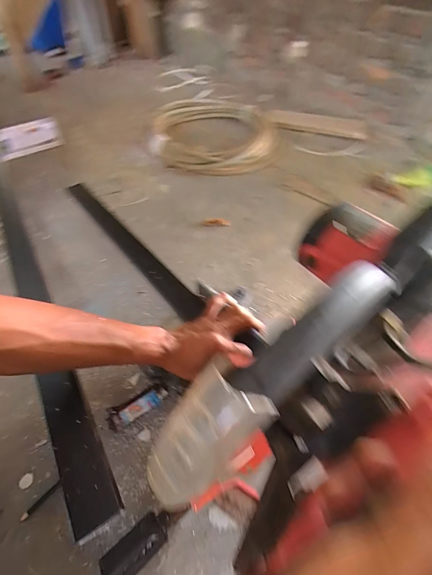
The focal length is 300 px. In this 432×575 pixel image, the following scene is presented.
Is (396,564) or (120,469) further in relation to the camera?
(120,469)

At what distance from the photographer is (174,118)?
1.057 m

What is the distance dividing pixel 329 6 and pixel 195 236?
0.797 metres

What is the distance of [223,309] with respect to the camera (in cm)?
45.2

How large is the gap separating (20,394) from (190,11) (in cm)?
150.8

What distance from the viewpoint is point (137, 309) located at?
1.999ft

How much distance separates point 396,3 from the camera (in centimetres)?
80.4

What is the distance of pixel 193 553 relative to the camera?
389 millimetres

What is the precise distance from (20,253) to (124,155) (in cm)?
44.0

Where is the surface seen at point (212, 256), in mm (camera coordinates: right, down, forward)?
(-9, -74, 700)

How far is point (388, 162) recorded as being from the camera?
936mm

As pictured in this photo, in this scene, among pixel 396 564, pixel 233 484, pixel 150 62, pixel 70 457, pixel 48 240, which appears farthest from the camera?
pixel 150 62

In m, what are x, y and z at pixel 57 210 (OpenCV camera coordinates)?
(-0.414, -0.202, 0.774)

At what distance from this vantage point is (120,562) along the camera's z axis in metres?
0.339

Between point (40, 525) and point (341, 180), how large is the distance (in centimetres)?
97.4

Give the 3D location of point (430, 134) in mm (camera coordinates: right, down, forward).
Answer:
(655, -469, 906)

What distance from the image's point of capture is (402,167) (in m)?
0.935

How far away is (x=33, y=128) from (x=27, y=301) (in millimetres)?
880

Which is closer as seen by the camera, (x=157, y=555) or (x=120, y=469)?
(x=157, y=555)

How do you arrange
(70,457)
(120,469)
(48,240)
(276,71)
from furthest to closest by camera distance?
(276,71), (48,240), (120,469), (70,457)

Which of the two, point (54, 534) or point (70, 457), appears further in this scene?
point (54, 534)

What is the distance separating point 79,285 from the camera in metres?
0.660

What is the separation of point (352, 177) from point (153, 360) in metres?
0.775
